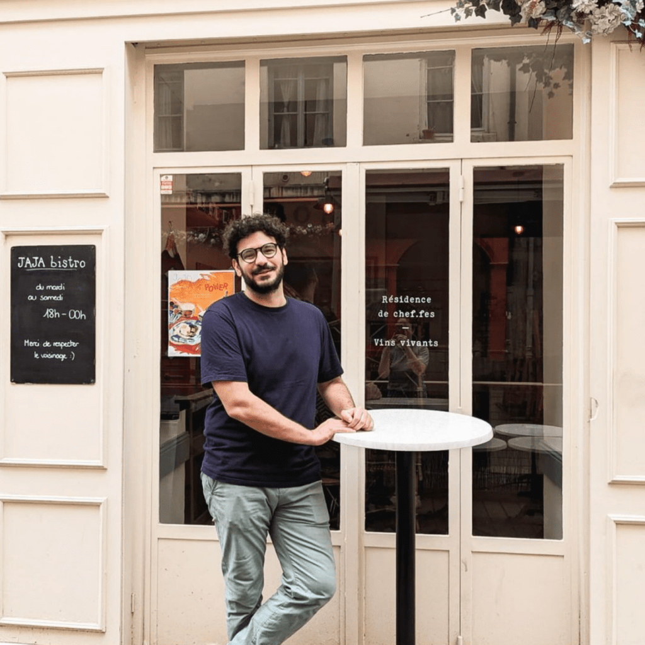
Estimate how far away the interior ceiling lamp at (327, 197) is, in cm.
308.2
